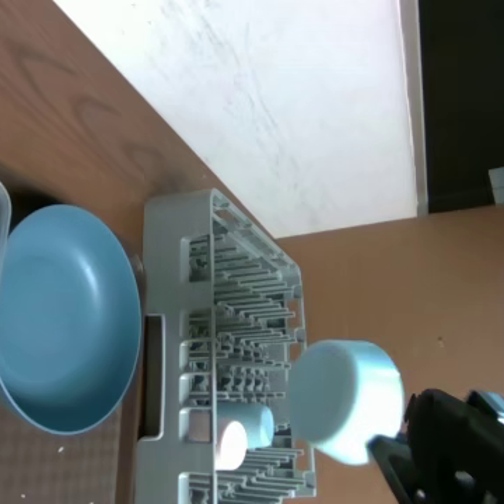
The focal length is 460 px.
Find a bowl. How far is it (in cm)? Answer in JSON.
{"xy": [343, 399], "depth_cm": 40.0}
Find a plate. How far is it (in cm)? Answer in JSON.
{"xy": [63, 315], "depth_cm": 46.0}
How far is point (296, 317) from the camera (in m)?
0.987
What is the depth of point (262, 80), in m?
0.657
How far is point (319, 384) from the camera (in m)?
0.425
